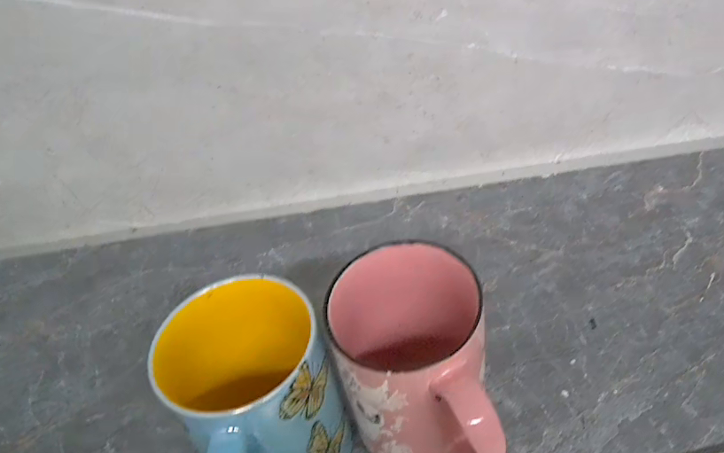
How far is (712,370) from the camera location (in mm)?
383

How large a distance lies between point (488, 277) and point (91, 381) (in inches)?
11.90

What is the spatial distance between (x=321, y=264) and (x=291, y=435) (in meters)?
0.21

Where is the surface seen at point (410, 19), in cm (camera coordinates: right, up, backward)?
(4.5, 15.5, -50.3)

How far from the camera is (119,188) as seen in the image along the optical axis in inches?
23.26

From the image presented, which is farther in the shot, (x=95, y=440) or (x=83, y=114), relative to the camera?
(x=83, y=114)

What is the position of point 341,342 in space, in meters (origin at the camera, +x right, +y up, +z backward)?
(-0.008, -0.060, -0.333)

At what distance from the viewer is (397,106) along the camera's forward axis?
551 millimetres

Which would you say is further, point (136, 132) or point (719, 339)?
point (136, 132)

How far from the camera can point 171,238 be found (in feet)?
1.89

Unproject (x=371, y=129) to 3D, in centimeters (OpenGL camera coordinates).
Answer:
(1.5, 8.1, -56.3)

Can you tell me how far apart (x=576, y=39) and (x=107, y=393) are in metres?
0.46

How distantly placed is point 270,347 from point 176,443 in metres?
0.11

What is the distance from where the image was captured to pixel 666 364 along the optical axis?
1.291ft

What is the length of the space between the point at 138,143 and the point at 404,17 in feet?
0.80

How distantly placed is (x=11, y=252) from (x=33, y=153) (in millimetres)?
104

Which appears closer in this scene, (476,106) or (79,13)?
(79,13)

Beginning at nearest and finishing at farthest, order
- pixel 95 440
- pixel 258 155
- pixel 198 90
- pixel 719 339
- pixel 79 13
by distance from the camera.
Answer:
pixel 719 339
pixel 95 440
pixel 79 13
pixel 198 90
pixel 258 155

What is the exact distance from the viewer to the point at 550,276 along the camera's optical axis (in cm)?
47.1

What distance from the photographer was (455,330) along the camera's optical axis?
14.39 inches

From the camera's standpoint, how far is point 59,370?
1.614ft

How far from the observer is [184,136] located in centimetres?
56.2

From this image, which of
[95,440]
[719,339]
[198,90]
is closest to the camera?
[719,339]
